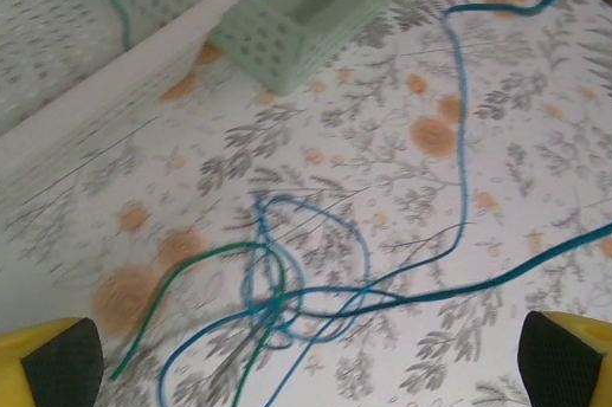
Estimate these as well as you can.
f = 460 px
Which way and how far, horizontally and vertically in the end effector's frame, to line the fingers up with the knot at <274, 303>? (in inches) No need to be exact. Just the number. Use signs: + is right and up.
[-1, -5]
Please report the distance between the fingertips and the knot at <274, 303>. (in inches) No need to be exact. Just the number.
8
